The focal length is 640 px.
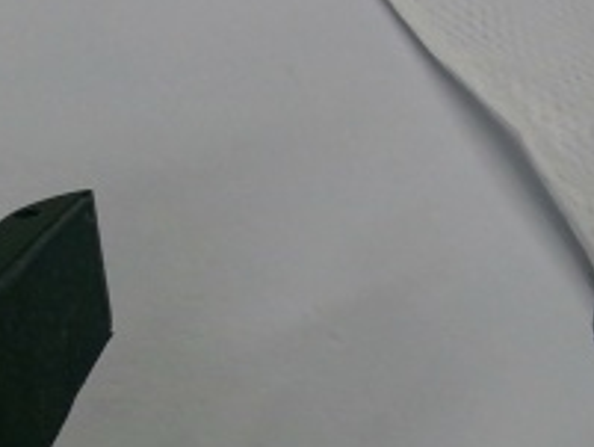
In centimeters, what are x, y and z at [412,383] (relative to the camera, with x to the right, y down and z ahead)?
(3.0, 4.1, 16.5)

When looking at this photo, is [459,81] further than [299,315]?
Yes

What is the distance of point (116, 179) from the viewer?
0.606 ft

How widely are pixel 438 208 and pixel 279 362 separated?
74 mm

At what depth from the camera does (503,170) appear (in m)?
0.21

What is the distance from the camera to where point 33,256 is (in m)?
0.08

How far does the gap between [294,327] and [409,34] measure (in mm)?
136

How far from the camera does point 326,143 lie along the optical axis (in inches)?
8.19

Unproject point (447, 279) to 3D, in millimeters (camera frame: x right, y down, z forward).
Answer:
(44, 16, 186)

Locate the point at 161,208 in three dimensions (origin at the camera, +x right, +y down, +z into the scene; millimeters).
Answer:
(-38, -4, 182)

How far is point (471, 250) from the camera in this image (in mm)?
193

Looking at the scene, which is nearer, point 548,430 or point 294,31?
point 548,430

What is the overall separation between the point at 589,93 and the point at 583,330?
0.11 meters

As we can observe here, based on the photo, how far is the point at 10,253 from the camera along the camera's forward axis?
81 millimetres

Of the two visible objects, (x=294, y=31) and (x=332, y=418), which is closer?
(x=332, y=418)

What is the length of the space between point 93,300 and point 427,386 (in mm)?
99

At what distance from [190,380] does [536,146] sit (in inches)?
5.66

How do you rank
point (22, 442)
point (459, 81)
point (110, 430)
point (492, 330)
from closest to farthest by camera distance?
point (22, 442) < point (110, 430) < point (492, 330) < point (459, 81)

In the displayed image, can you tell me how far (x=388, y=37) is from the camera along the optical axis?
24.6 centimetres

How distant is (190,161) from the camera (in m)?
0.19

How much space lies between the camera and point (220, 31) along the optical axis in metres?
0.23

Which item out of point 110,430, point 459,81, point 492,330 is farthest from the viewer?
point 459,81

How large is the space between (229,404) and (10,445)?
8.2cm
